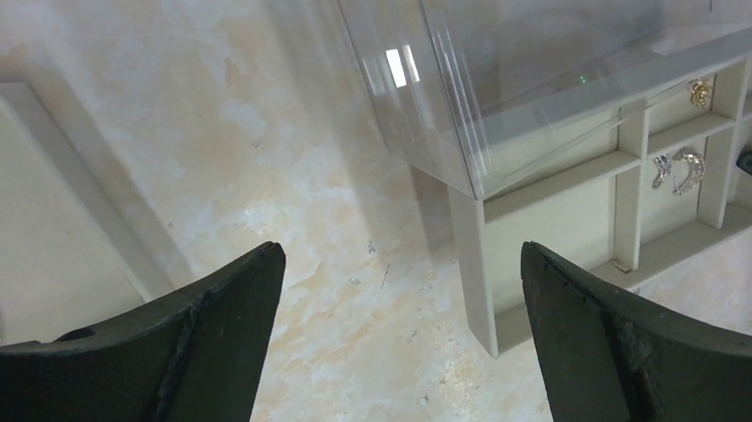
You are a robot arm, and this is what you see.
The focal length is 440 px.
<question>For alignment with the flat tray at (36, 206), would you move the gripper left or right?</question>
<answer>Left.</answer>
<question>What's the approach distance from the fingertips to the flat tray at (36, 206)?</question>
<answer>4.8 cm.</answer>
